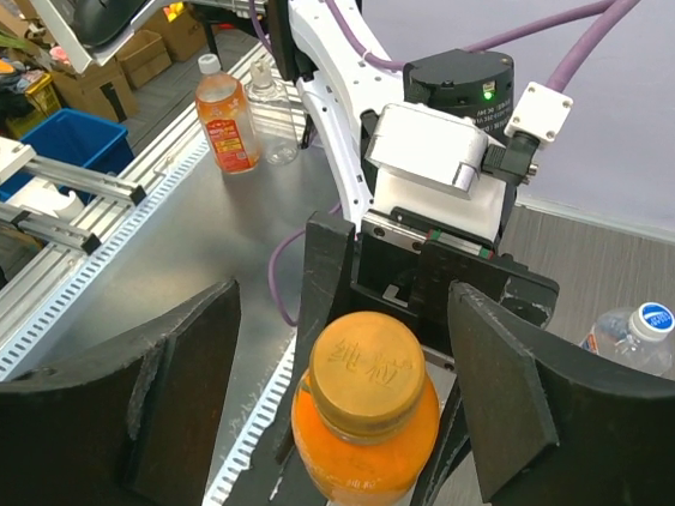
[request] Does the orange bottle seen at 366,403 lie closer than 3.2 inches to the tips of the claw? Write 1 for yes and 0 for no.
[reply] 1
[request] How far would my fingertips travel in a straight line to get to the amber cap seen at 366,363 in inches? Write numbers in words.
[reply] one inch
